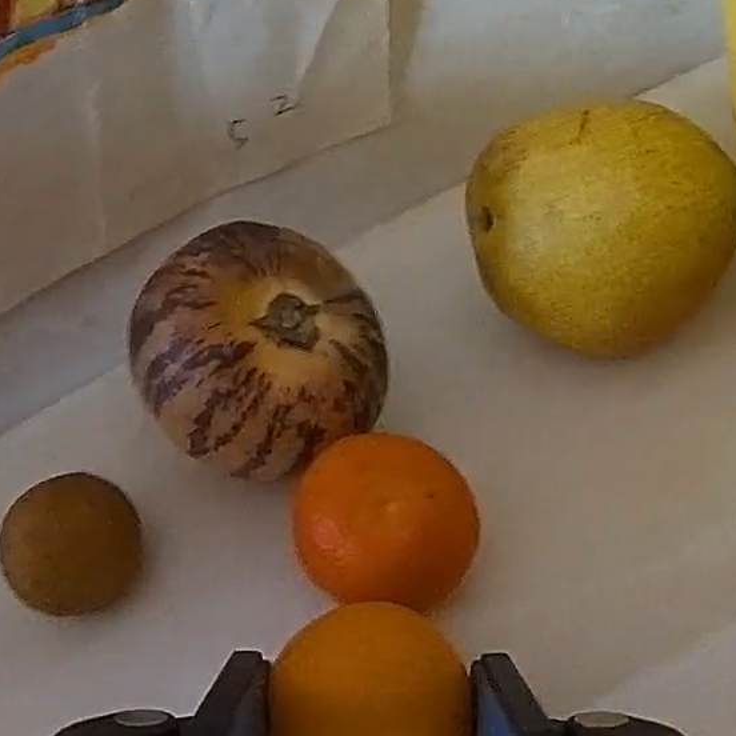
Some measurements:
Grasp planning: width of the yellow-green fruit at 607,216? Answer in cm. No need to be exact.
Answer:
6 cm or so.
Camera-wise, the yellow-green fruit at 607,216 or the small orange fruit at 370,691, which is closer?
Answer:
It's the small orange fruit.
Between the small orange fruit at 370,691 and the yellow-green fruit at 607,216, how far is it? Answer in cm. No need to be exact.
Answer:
My estimate is 11 cm.
